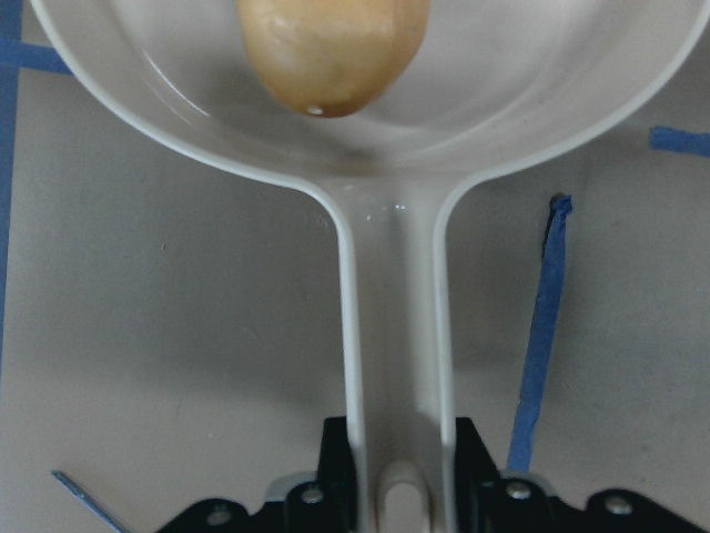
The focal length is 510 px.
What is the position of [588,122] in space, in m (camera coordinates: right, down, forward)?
(0.068, -0.043, 0.151)

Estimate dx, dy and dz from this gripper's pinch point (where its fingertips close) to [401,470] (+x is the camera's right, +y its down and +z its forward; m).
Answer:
(-0.001, -0.004, -0.025)

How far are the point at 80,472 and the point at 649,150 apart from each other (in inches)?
11.15

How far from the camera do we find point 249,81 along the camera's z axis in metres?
0.196

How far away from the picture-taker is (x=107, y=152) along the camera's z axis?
217 millimetres

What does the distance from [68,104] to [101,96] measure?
83 mm

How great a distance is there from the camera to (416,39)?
0.178 meters

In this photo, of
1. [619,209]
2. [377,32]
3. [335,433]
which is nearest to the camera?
[335,433]

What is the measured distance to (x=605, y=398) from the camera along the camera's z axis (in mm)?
222

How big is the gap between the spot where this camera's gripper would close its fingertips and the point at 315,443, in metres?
0.076

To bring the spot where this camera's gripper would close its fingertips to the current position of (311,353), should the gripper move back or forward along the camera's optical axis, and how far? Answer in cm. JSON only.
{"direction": "forward", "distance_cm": 6.3}

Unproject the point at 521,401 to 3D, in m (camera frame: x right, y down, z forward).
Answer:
(0.071, 0.058, 0.223)

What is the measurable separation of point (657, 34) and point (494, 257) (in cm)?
9.7

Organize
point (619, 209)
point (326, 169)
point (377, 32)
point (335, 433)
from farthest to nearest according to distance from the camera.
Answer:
point (619, 209), point (326, 169), point (377, 32), point (335, 433)

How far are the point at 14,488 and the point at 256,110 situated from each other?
201 millimetres

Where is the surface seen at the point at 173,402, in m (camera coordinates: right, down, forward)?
(-0.081, 0.059, 0.226)

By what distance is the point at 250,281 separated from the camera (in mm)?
221

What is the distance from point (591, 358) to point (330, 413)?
0.115 meters

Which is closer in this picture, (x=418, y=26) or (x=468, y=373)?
(x=418, y=26)

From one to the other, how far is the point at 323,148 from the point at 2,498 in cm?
21.4

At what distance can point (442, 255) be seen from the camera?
5.49 inches

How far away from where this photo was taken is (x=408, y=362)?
5.58 inches

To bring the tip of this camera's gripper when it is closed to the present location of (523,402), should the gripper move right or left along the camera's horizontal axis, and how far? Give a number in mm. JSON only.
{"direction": "right", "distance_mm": 59}

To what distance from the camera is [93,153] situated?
217mm

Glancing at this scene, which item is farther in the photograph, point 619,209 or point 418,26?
point 619,209

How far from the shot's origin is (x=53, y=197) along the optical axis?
219 mm

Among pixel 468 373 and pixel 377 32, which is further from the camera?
pixel 468 373
